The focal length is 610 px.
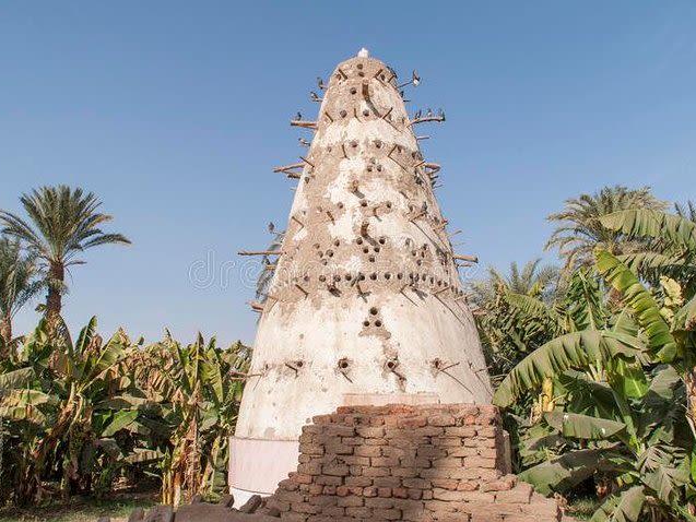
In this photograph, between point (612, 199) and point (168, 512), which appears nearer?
point (168, 512)

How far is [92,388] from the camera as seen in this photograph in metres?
18.5

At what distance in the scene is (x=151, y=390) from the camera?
74.4 ft

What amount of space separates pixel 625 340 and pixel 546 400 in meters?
7.84

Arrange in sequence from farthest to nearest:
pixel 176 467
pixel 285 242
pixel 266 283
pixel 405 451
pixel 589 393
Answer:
pixel 266 283
pixel 176 467
pixel 285 242
pixel 589 393
pixel 405 451

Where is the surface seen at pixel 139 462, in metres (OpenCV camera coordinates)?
(-7.27, 7.02, 21.26)

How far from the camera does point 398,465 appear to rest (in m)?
7.47

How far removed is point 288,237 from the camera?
14.0 meters

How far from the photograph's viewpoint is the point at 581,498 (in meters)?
19.4

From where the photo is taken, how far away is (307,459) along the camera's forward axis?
7.99m

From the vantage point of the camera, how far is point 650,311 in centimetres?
900

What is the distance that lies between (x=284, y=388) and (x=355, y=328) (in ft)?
5.96

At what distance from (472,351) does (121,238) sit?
19.4 m

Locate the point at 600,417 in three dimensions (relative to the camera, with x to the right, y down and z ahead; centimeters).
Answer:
(447, 278, 1092)

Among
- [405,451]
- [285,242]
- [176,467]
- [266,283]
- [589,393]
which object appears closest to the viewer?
[405,451]

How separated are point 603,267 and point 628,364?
2.17 m

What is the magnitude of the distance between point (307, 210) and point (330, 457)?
7100 millimetres

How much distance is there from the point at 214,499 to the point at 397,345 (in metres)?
9.37

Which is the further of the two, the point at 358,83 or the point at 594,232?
the point at 594,232

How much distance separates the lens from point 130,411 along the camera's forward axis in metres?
19.1

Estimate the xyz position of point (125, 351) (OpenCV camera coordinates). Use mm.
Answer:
(-7709, 3116, 21115)

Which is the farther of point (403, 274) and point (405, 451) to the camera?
point (403, 274)

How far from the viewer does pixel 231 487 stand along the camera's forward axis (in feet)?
41.1
